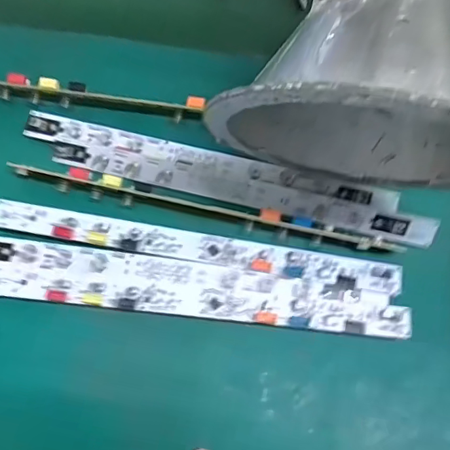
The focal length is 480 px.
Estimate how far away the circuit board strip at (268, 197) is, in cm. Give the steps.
Edge pixels: (55, 146), (434, 236)
Real size: about 28.9 cm
Size in pixels = sqrt((434 - 55)^2 + (236 - 146)^2) = 390 px
Distance from the camera = focal length * real size / size in pixels = 480 * 28.9 / 390 = 35.6 cm
